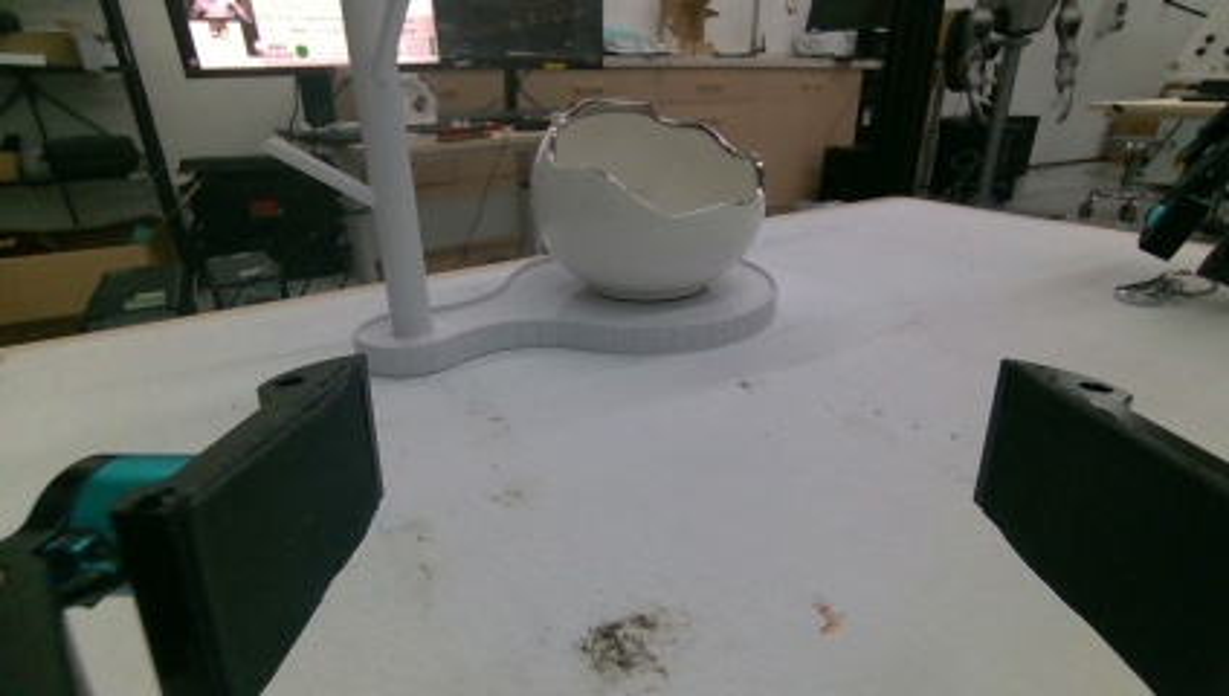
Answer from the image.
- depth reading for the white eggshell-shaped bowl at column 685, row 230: 320 mm
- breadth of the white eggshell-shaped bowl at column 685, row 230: 123 mm
